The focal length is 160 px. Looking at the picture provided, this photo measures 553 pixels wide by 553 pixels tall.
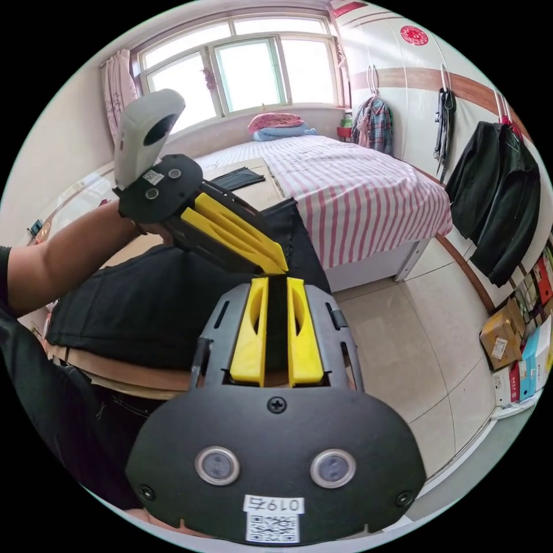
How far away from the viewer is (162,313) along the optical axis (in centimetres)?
27.9

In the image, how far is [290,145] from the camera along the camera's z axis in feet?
4.687

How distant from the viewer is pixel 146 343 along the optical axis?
237mm

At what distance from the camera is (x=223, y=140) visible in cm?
229.0

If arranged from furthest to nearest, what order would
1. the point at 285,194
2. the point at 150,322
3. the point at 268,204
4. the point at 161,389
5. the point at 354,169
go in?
the point at 354,169 → the point at 285,194 → the point at 268,204 → the point at 150,322 → the point at 161,389

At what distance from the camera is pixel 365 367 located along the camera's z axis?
2.882 feet

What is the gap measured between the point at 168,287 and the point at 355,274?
103.4cm

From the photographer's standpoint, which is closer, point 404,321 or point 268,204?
point 268,204

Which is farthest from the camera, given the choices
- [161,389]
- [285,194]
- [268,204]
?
[285,194]

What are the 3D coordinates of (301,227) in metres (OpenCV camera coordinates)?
(0.062, -0.129, 0.378)

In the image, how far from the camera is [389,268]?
1.035 metres

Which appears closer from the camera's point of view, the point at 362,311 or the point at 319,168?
the point at 319,168

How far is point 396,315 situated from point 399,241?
2.082ft

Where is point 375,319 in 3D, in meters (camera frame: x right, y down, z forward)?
(0.744, 0.293, 1.058)

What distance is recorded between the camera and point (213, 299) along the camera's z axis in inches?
11.44

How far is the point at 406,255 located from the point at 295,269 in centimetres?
112.1

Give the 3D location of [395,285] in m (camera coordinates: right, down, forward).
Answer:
(1.036, 0.040, 1.179)

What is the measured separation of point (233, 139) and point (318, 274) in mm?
3452

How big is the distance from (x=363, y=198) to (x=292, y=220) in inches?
15.69

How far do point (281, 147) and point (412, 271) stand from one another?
1829 mm

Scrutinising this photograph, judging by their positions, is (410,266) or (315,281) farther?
(410,266)

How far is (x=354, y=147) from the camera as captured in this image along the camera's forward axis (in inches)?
41.12

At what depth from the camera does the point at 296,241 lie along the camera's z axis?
0.361 metres
